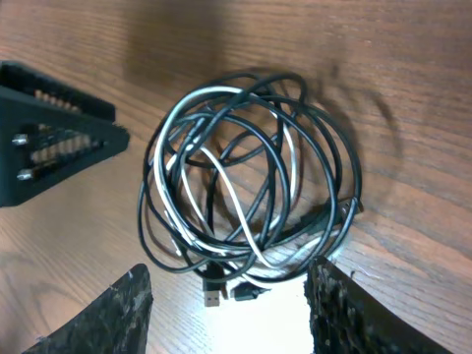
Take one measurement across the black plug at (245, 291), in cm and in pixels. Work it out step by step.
Actual span ≈ 2.8 cm
Opposite edges: (231, 291), (266, 291)
Span in the image = 266 − 231 = 35 px
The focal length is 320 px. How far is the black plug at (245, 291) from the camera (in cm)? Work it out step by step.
Depth = focal length × actual span ÷ span in the image = 320 × 2.8 ÷ 35 = 25.6 cm
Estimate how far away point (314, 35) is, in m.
0.238
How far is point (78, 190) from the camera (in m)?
0.370
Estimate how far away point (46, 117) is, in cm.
18.3
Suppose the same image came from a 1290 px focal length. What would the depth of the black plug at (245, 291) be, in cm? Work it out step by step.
Depth = focal length × actual span ÷ span in the image = 1290 × 2.8 ÷ 35 = 103.2 cm
